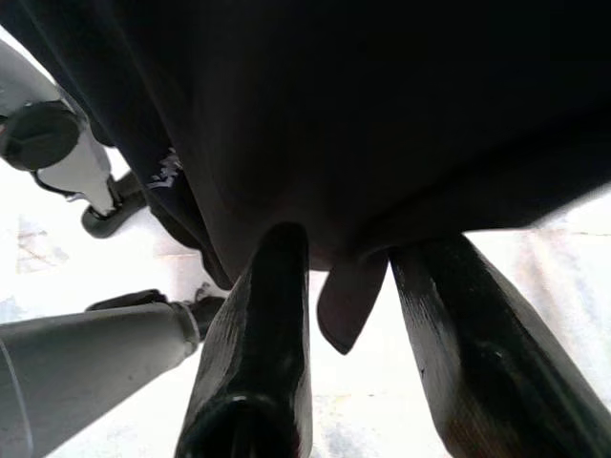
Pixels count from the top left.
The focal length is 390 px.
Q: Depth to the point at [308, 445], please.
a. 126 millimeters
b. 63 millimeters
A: b
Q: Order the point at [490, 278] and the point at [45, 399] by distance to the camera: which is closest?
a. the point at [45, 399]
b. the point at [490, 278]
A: b
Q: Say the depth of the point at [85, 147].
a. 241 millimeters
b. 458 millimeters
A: b
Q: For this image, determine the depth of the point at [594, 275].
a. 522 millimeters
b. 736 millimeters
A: b
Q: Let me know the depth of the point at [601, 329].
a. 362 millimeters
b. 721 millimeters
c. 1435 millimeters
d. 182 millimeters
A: b
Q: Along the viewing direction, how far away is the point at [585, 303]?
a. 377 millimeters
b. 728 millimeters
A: b
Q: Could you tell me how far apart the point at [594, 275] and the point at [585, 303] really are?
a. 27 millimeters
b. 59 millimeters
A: b
